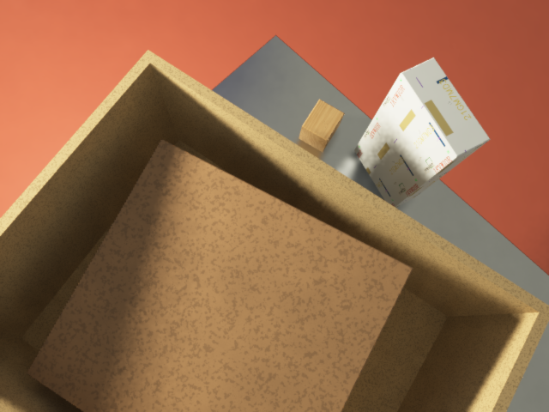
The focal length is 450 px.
The block at pixel (321, 125) appears at a camera distance of 20.8 inches.
The box at pixel (418, 134) appears at a camera distance of 16.1 inches.
The point at (548, 251) appears at a camera distance of 48.2 inches.
The point at (382, 79) appears at a camera distance of 52.6 inches.
The point at (87, 112) appears at a camera distance of 49.5 inches.
The point at (392, 253) appears at a camera distance of 17.3 inches.
